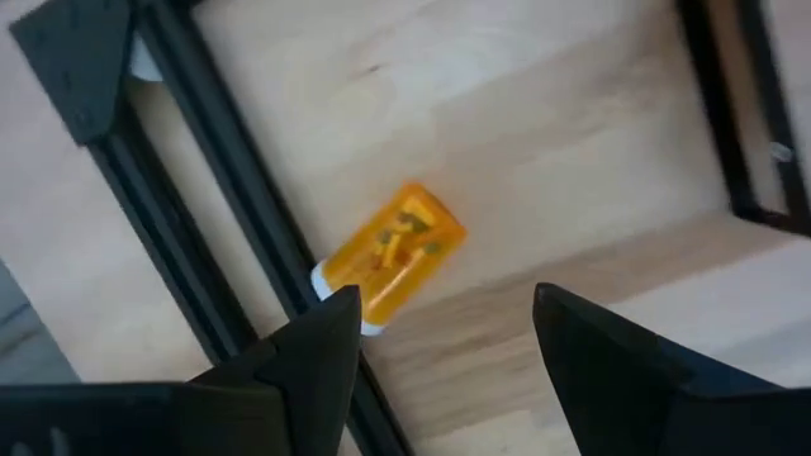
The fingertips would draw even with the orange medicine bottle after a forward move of 10 cm.
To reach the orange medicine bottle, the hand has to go left.
